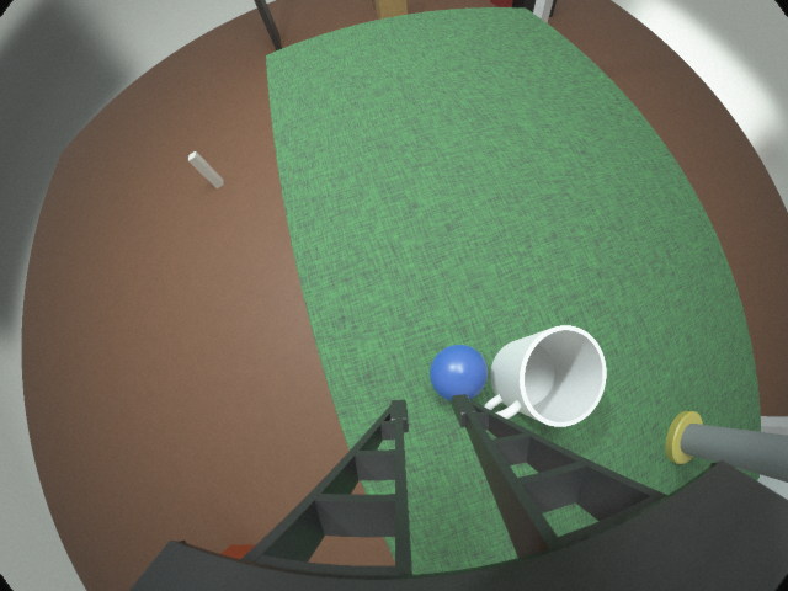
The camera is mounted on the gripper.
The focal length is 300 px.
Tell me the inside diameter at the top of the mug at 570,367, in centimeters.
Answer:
8.6
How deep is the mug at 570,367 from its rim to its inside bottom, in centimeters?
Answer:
11.4
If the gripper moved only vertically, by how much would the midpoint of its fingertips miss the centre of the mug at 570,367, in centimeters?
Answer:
13.1
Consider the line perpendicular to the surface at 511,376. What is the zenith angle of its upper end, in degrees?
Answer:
89
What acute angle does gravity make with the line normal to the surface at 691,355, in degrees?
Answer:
0
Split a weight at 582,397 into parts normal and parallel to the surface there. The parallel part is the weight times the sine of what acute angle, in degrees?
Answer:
90
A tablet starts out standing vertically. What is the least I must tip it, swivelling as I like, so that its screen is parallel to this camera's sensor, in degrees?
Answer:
76
